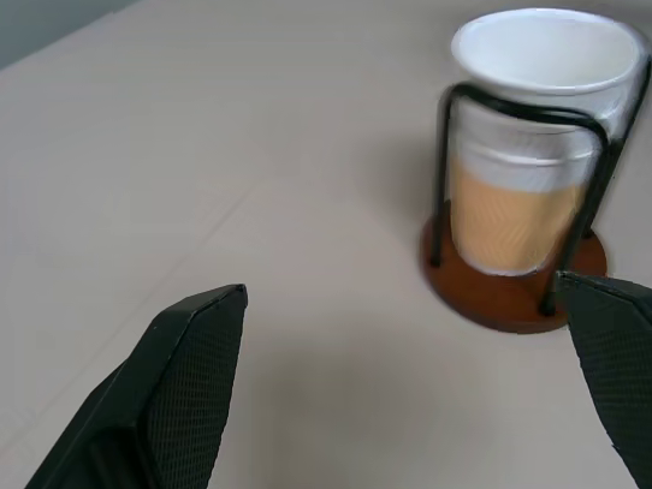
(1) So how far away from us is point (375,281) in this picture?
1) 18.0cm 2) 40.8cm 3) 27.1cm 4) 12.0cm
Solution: 3
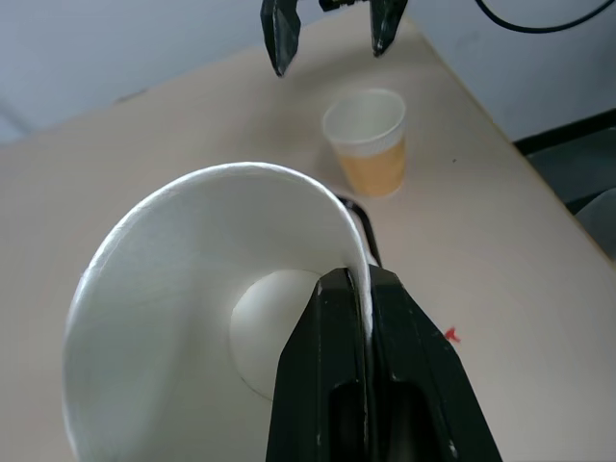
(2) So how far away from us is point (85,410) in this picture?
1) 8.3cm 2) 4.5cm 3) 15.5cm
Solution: 1
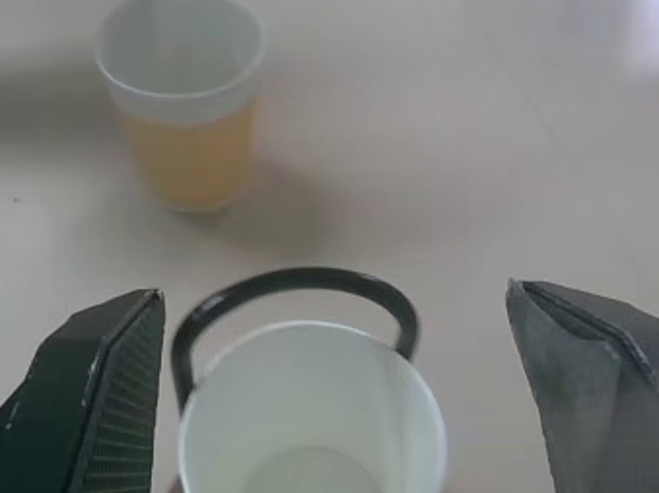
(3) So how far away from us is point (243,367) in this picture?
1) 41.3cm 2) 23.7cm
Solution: 2
